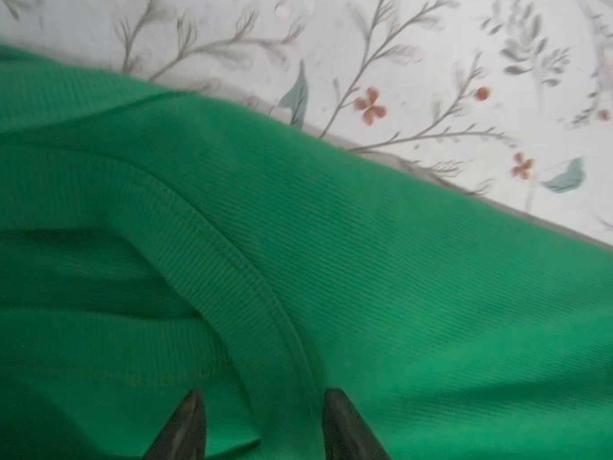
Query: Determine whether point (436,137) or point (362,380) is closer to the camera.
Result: point (362,380)
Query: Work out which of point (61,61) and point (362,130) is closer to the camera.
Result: point (61,61)
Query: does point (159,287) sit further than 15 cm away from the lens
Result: no
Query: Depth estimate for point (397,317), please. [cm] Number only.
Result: 11.4
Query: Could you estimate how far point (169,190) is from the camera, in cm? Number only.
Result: 9.0
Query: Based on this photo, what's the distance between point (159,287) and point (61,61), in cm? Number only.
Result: 8.1
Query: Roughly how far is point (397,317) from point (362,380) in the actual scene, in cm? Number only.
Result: 2.5
